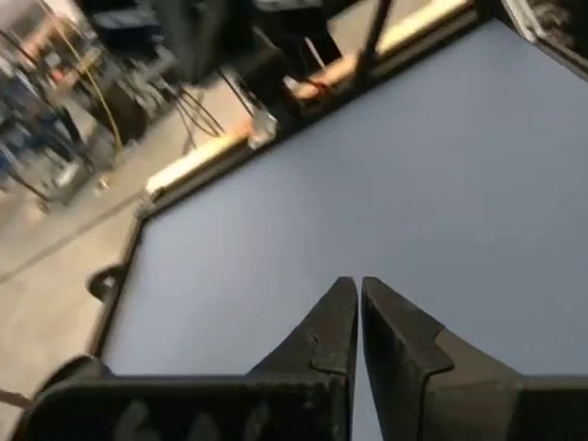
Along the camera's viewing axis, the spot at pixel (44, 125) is 5472 millimeters out.
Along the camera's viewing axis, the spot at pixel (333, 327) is 73 millimeters out.
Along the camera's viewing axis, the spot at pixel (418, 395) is 59 millimeters out.
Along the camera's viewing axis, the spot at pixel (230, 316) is 518 millimeters out.
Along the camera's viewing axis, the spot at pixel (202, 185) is 824 millimeters out.
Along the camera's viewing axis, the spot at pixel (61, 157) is 5891 millimeters out.
